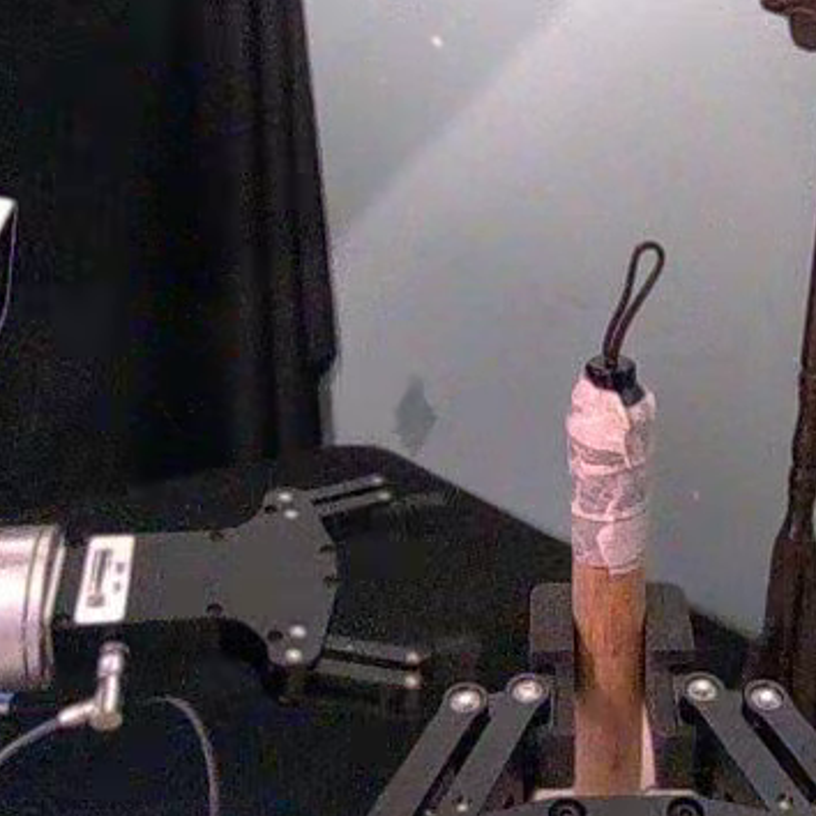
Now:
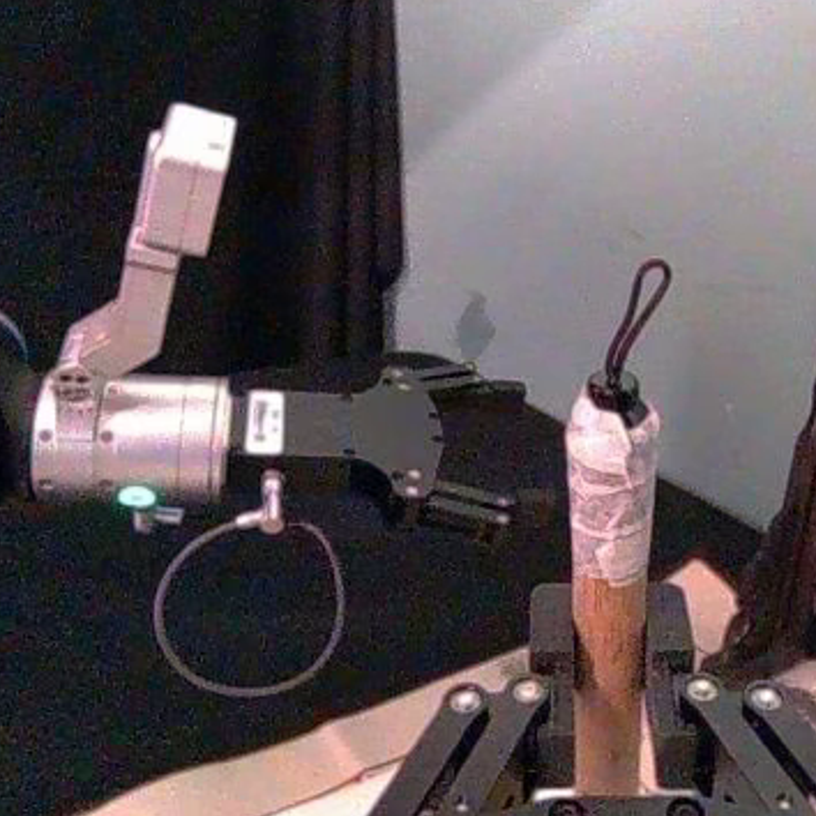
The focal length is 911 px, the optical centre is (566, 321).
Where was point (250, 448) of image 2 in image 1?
[82, 616]
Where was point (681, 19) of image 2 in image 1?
[611, 63]
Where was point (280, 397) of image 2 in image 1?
[128, 542]
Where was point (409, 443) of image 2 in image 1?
[292, 590]
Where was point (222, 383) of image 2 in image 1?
[46, 533]
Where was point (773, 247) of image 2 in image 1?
[731, 308]
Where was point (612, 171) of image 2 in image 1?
[549, 234]
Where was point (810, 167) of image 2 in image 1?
[765, 215]
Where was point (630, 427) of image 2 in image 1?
moved
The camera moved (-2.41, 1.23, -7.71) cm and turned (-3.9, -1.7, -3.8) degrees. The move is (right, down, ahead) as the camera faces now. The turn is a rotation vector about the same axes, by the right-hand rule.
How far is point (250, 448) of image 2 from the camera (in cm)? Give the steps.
Match in image 1: (82, 616)
Lens distortion: small
Corrected for the turn = (82, 616) rotated by (3.9, 1.7, 3.8) degrees = (109, 515)
Parallax in x = 109 - 250 = -141 px
Pixels from centre = 109 - 566 = -457 px
Depth = (focal length * move right - pixels from centre * move ahead) / parallax = (911 * (-2.41) - (-457) * (-7.71)) / (-141) = (-2195.51 - 3523.47) / (-141) = -5718.98 / (-141) = 40.6 cm
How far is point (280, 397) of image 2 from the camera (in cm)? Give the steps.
Match in image 1: (128, 542)
Lens distortion: small
Corrected for the turn = (128, 542) rotated by (3.9, 1.7, 3.8) degrees = (155, 447)
Parallax in x = 155 - 280 = -125 px
Pixels from centre = 155 - 566 = -411 px
Depth = (focal length * move right - pixels from centre * move ahead) / parallax = (911 * (-2.41) - (-411) * (-7.71)) / (-125) = (-2195.51 - 3168.81) / (-125) = -5364.32 / (-125) = 42.9 cm
